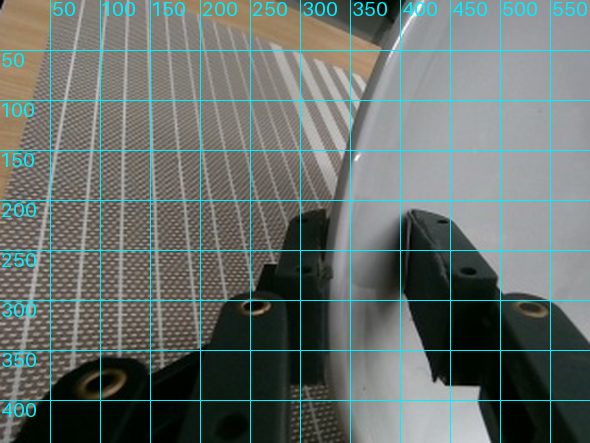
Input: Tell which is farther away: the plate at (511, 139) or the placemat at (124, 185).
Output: The placemat.
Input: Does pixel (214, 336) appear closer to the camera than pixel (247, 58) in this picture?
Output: Yes.
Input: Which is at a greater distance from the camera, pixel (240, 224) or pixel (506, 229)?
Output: Pixel (240, 224).
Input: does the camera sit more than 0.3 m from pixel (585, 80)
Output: No.
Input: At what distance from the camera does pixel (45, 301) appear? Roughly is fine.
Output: Around 0.14 m.
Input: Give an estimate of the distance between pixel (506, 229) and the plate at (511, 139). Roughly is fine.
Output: Around 0.04 m.
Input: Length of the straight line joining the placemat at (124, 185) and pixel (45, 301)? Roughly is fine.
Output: Around 0.06 m.
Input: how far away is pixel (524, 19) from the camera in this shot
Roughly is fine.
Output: Around 0.11 m.
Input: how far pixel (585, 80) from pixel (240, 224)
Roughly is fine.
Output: Around 0.16 m.
